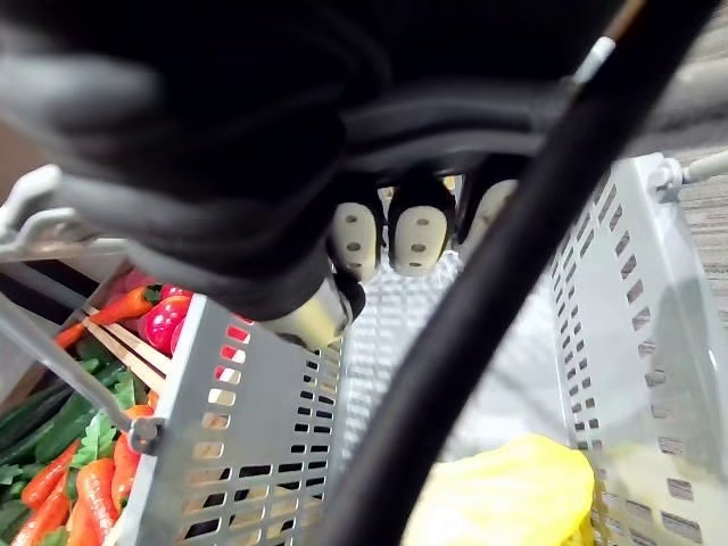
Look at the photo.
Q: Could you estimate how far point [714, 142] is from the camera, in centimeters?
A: 6.4 centimeters
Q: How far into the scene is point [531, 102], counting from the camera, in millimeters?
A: 64 millimeters
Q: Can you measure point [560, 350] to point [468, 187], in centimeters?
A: 28.8 centimeters
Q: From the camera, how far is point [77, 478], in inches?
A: 20.3 inches
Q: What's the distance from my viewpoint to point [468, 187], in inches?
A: 3.6 inches
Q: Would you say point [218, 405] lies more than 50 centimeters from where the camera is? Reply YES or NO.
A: NO
